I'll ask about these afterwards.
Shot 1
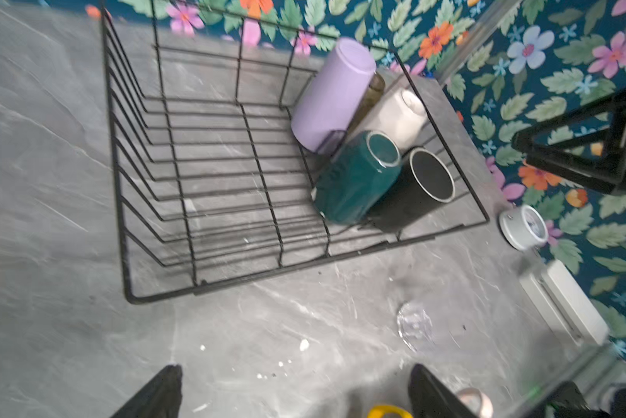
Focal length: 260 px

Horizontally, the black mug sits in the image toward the right.
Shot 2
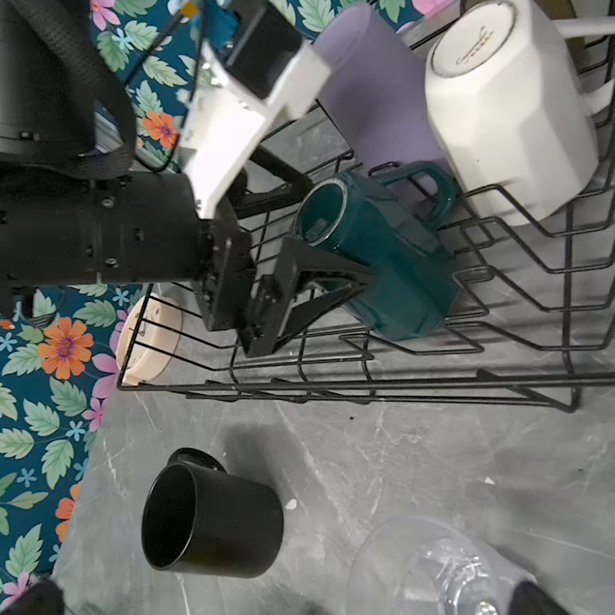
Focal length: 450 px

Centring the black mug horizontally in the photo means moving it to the right.
